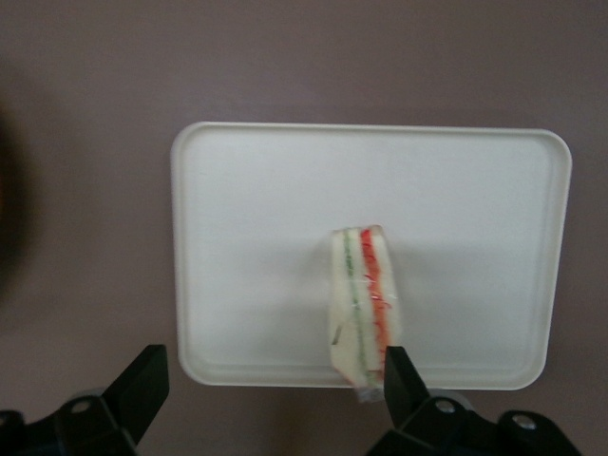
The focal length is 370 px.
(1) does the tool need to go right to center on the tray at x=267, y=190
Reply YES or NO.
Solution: NO.
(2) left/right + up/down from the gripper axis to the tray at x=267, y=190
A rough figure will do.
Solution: Left 2 cm, up 6 cm.
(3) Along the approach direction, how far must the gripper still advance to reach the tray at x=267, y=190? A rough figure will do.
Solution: Approx. 21 cm.
